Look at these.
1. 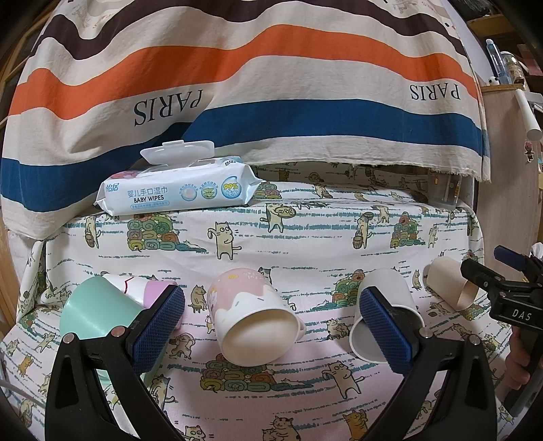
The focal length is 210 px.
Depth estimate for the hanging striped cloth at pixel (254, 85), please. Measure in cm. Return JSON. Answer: {"estimate_cm": 25.9}
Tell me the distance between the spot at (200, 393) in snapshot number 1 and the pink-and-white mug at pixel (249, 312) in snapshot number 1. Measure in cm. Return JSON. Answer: {"estimate_cm": 10.3}
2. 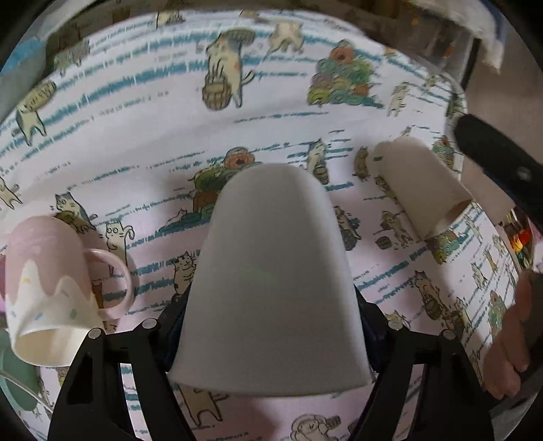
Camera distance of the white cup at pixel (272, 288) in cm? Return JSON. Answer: {"estimate_cm": 8.2}
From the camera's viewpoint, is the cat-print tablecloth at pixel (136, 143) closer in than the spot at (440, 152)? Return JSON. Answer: {"estimate": true}
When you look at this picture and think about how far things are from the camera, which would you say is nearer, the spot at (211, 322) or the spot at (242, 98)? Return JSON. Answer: {"estimate": "spot at (211, 322)"}
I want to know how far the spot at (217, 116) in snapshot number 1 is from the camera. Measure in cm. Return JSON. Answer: {"estimate_cm": 28.2}
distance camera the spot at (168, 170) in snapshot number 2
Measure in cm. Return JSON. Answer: {"estimate_cm": 14.3}
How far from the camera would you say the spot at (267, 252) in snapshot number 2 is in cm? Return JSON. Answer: {"estimate_cm": 8.8}
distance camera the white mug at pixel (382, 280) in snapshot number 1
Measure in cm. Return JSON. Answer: {"estimate_cm": 23.0}
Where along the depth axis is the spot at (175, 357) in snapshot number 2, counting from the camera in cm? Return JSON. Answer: {"estimate_cm": 6.6}
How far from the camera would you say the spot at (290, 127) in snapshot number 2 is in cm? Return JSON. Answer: {"estimate_cm": 16.2}
